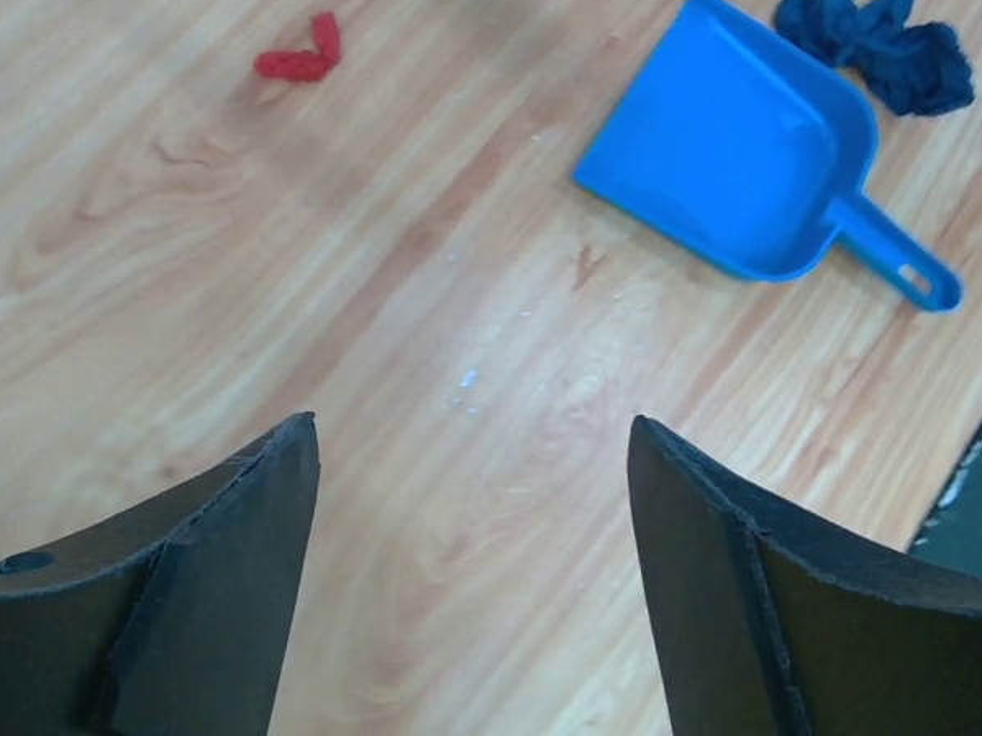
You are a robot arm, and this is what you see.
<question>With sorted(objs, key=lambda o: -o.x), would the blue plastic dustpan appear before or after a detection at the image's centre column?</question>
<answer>Before</answer>
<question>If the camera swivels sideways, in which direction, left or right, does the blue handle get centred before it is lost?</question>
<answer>Right</answer>
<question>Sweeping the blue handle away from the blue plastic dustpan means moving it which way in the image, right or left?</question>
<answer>Right</answer>
